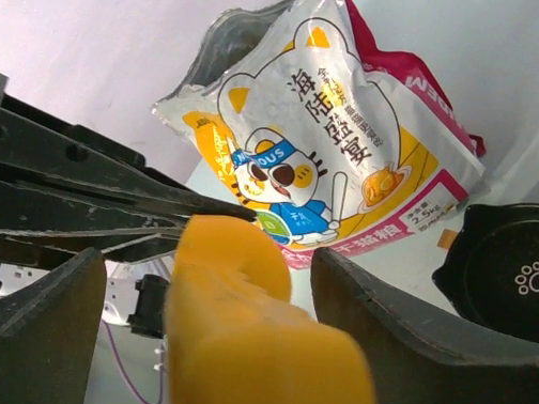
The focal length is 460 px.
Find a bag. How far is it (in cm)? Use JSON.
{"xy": [329, 143], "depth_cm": 44.4}
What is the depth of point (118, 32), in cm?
80.6
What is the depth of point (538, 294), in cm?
40.4
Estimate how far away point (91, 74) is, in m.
0.82
